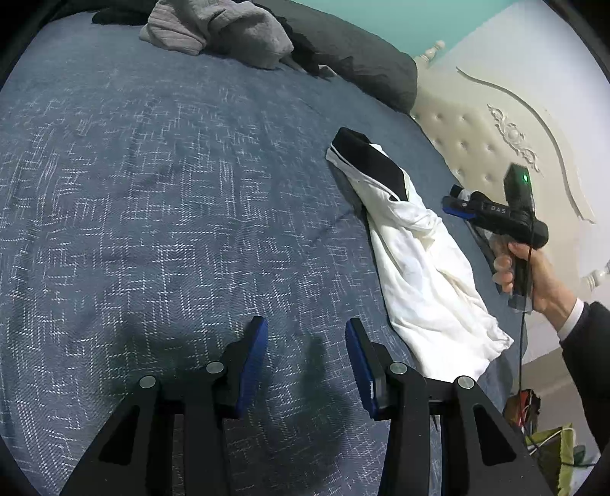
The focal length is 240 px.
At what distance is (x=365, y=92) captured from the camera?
907 millimetres

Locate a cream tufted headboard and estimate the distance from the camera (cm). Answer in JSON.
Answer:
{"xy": [476, 126], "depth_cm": 85.5}

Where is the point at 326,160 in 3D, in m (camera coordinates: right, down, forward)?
(0.030, -0.138, 0.311)

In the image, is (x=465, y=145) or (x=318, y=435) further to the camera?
(x=465, y=145)

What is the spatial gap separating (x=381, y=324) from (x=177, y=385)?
208mm

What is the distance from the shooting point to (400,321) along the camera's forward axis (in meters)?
0.241

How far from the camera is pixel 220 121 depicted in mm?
224

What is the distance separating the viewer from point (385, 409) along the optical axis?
0.071m

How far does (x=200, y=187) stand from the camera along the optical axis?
0.176 m

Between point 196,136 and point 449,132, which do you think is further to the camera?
point 449,132

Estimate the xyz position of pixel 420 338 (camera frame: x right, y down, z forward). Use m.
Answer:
(0.132, 0.091, 0.238)

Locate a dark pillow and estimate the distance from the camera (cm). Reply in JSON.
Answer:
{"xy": [362, 64], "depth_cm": 78.1}

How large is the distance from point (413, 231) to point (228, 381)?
26.4 cm

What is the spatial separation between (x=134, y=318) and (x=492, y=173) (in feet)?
4.461

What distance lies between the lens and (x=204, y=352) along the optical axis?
0.418 ft

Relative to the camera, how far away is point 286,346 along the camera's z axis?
0.531 feet

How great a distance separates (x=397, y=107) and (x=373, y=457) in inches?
54.67

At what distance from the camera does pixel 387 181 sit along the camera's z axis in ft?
0.852

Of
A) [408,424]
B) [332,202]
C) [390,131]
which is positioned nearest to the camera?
[408,424]
